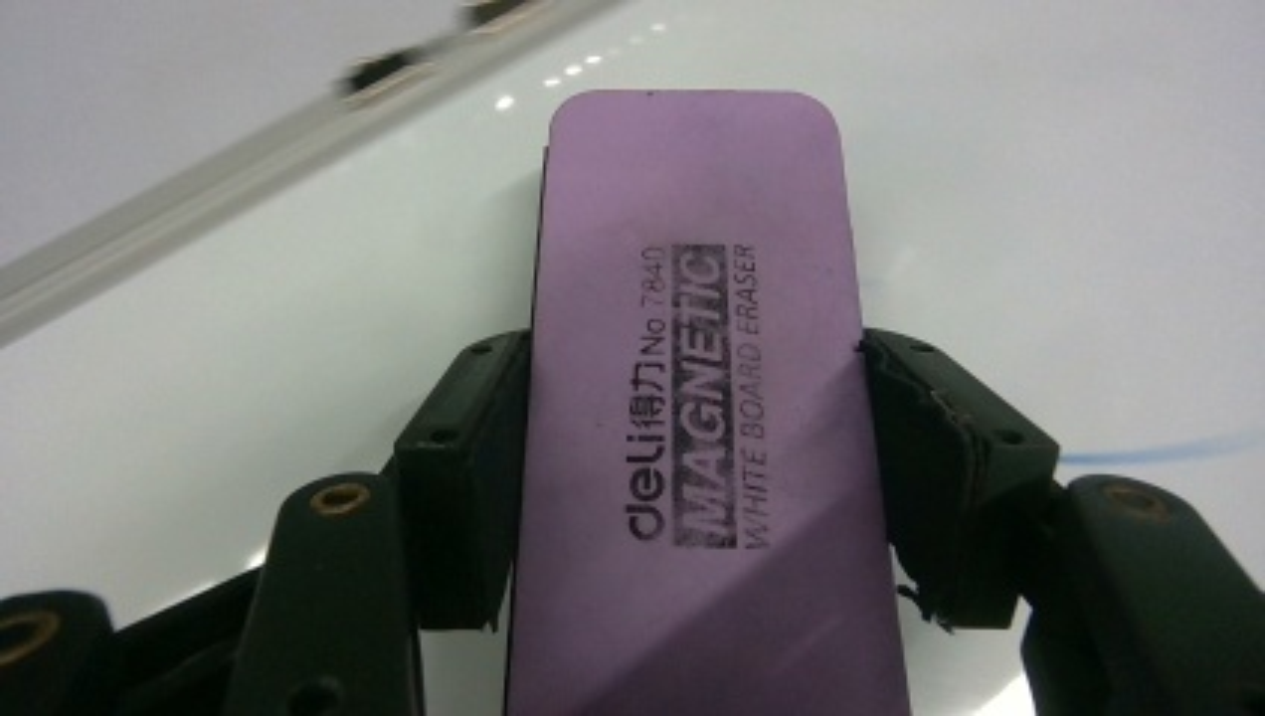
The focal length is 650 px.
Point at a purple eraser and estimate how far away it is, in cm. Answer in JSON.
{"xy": [705, 595], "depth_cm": 7.7}
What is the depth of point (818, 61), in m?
0.15
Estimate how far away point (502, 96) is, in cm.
15.2
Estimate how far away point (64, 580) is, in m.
0.12
